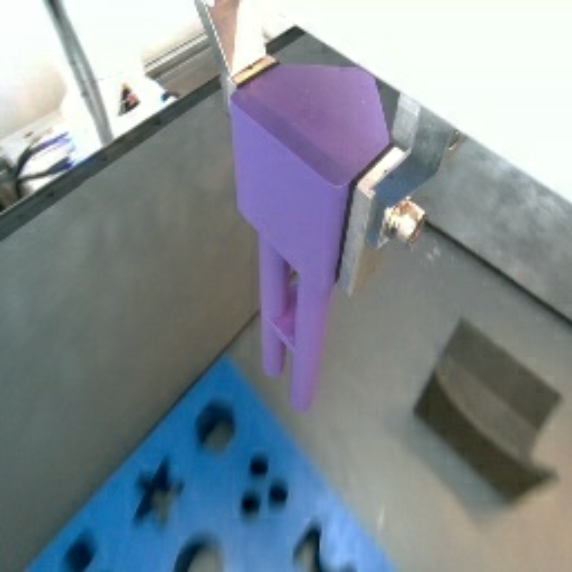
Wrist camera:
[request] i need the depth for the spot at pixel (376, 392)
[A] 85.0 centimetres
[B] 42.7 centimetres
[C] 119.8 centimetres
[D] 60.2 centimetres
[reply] B
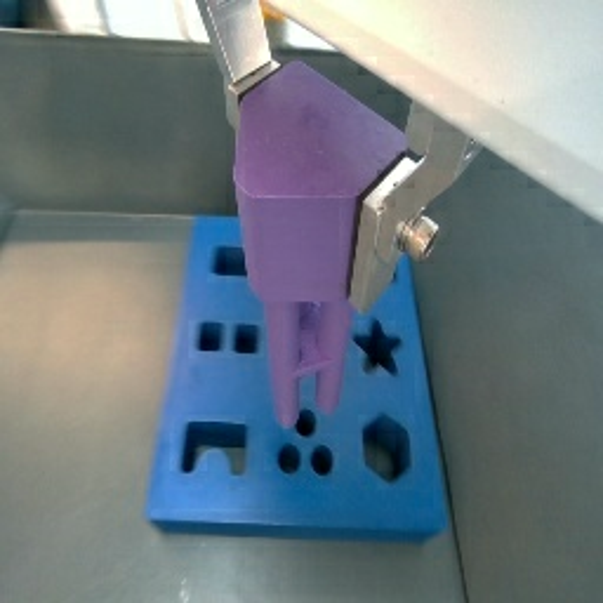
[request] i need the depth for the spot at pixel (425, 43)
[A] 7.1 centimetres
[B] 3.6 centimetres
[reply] A
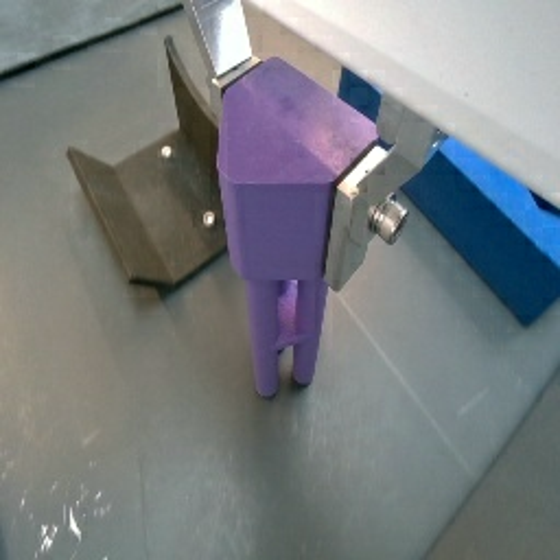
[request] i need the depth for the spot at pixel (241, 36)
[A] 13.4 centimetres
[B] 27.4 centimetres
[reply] A
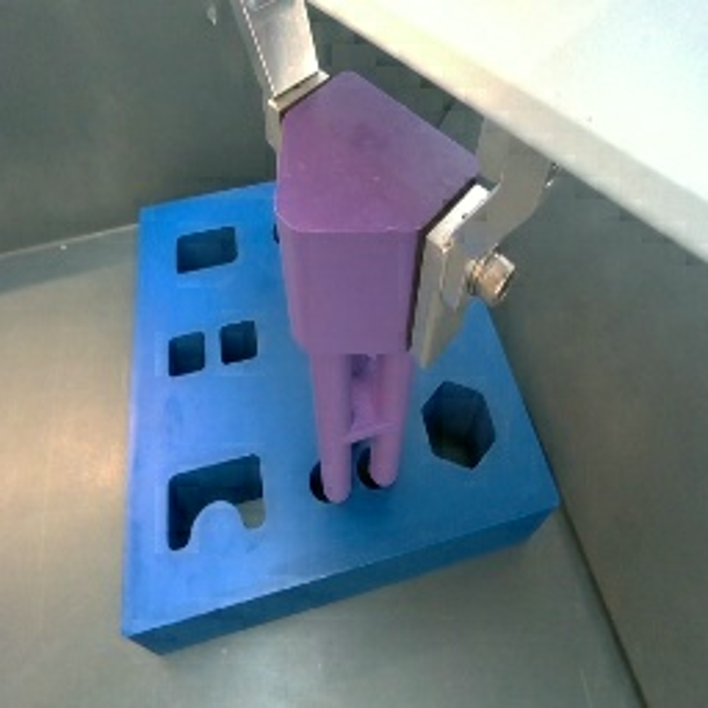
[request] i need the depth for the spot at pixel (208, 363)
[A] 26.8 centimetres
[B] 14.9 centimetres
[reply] A
